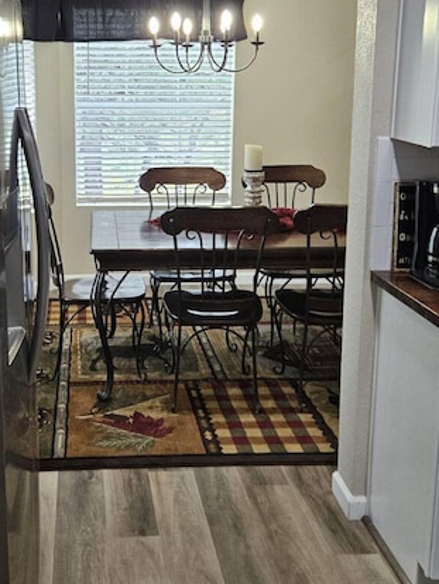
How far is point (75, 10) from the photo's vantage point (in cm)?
494

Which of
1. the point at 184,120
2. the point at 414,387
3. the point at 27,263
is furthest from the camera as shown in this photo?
the point at 184,120

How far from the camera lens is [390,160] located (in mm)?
2689

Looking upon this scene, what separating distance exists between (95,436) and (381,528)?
4.25 ft

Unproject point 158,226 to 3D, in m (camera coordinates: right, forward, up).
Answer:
(-0.32, 4.17, 0.35)

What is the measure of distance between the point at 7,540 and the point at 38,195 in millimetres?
807

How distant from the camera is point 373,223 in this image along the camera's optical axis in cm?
273

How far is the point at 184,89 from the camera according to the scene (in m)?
5.31

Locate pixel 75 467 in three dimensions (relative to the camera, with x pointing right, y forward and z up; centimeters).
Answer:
(-59, 325, -71)

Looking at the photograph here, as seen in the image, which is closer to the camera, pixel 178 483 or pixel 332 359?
pixel 178 483

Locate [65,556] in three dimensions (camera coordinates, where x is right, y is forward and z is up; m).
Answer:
(-0.52, 2.69, -0.88)

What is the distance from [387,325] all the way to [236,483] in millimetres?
927

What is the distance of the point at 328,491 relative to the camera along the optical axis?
317cm

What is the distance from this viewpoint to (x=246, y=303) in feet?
12.5

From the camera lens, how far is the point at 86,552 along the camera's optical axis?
2.72m

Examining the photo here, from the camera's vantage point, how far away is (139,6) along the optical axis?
5.00 metres

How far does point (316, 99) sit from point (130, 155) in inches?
52.9

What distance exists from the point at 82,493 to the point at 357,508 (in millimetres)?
1021

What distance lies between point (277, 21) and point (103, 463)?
10.9ft

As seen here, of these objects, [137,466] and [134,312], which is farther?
[134,312]

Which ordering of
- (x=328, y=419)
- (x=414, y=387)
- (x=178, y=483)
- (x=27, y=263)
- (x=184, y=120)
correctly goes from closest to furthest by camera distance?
(x=27, y=263) < (x=414, y=387) < (x=178, y=483) < (x=328, y=419) < (x=184, y=120)

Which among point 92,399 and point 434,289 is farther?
point 92,399

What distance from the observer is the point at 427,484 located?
8.11ft
